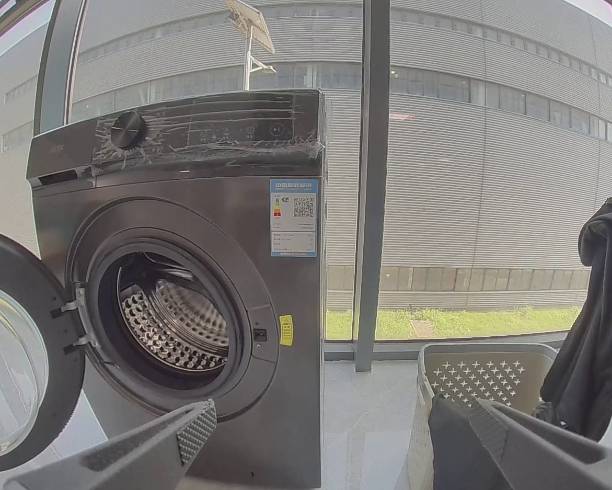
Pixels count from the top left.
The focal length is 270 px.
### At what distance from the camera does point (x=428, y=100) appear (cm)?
89.9 cm

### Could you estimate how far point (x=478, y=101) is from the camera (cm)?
87.6 cm

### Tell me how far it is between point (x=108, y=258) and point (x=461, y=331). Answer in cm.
131.5 cm

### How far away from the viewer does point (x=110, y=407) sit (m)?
0.521 m

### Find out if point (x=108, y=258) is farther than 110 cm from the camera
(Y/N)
N

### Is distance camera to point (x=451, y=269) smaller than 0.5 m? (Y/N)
N

